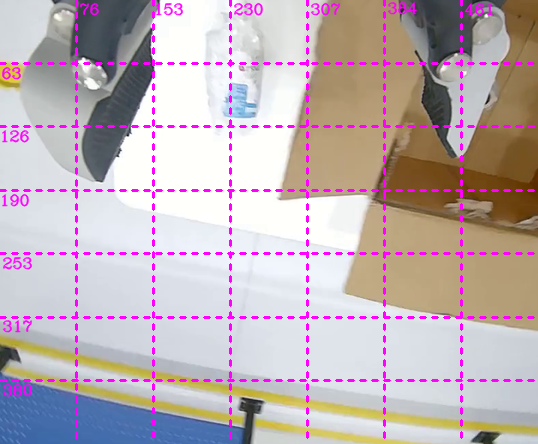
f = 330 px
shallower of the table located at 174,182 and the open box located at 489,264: the open box
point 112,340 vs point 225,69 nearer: point 225,69
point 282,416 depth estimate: 2.03 m
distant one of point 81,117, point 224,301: point 224,301
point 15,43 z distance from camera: 0.95 m
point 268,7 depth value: 0.41 m
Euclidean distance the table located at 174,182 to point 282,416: 1.92 m
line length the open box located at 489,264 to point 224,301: 1.33 m
